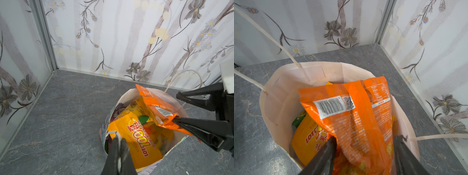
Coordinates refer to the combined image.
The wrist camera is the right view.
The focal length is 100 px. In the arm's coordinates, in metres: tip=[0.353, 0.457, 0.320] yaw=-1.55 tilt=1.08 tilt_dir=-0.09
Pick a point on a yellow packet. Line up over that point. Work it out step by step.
Yellow packet: at (304, 138)
Where the gripper would land: (362, 143)
Offset right in the image ~ -0.080 m
Offset up in the image ~ 0.015 m
Image right, in the arm's axes = (cos(yaw), sin(yaw)) = (cos(-1.55), sin(-1.55)) = (0.021, -1.000)
Image up, in the arm's axes = (-sin(yaw), cos(yaw)) = (1.000, 0.021)
Move = offset right * image right + offset up * image up = -0.080 * (0.021, -1.000) + 0.015 * (1.000, 0.021) = (0.013, 0.080) m
Target = tip + move = (0.353, 0.457) + (0.013, 0.080) = (0.366, 0.537) m
Distance to move = sqrt(0.013**2 + 0.080**2) = 0.081 m
Lined up before the move (within 0.02 m)? 0.081 >= 0.02, so no
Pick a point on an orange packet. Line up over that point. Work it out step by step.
Orange packet: at (353, 110)
Where the gripper would land: (362, 143)
Offset right in the image ~ -0.011 m
Offset up in the image ~ 0.030 m
Image right, in the arm's axes = (cos(yaw), sin(yaw)) = (cos(-1.55), sin(-1.55)) = (0.021, -1.000)
Image up, in the arm's axes = (-sin(yaw), cos(yaw)) = (1.000, 0.021)
Move = offset right * image right + offset up * image up = -0.011 * (0.021, -1.000) + 0.030 * (1.000, 0.021) = (0.030, 0.012) m
Target = tip + move = (0.353, 0.457) + (0.030, 0.012) = (0.383, 0.469) m
Distance to move = sqrt(0.030**2 + 0.012**2) = 0.032 m
Lined up before the move (within 0.02 m)? 0.032 >= 0.02, so no
